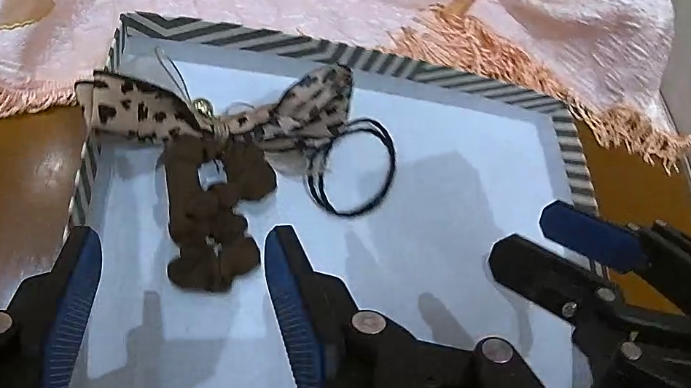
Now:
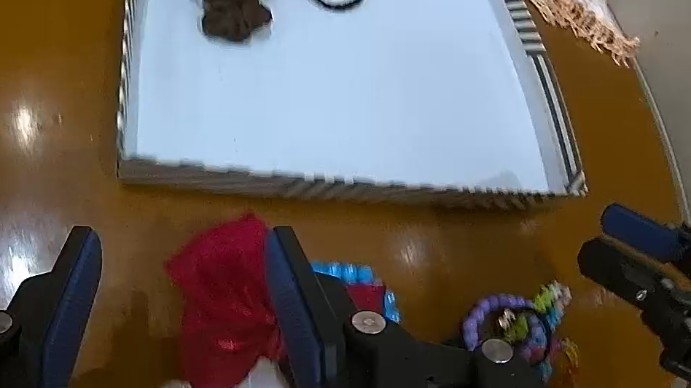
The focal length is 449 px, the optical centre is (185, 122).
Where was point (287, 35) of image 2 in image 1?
hidden
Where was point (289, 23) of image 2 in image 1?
hidden
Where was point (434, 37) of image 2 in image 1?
[471, 224]
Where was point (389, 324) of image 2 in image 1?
on the gripper
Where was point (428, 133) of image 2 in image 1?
hidden
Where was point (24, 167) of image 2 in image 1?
out of view
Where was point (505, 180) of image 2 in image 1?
out of view
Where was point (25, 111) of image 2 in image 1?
out of view
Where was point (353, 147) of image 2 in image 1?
out of view
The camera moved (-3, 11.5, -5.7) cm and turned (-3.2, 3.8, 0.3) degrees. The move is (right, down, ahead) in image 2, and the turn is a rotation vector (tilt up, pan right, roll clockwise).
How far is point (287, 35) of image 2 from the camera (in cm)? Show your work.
In image 1: hidden, so can't triangulate
Estimated depth ≈ 27.4 cm
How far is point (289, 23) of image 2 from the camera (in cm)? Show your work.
In image 1: hidden, so can't triangulate
Estimated depth ≈ 27.8 cm
